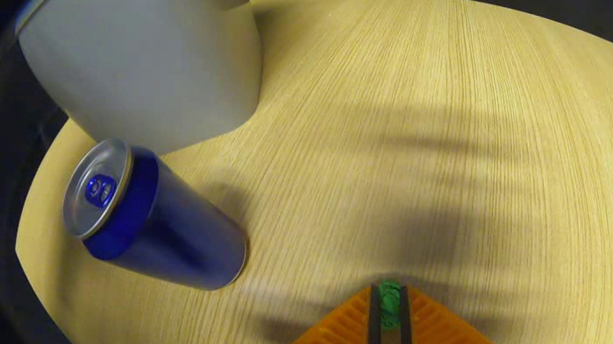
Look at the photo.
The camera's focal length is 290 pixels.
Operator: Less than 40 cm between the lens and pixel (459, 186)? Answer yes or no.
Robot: Yes.
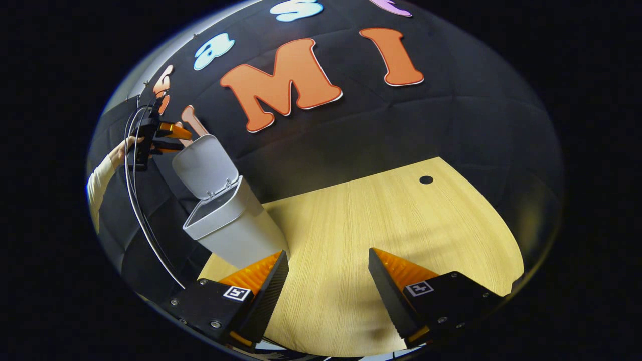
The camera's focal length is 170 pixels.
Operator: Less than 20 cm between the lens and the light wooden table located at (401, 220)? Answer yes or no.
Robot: No.
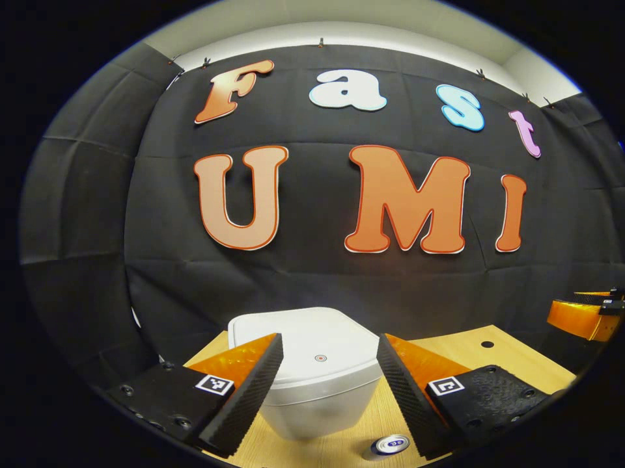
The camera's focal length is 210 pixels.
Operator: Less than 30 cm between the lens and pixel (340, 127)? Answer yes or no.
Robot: No.
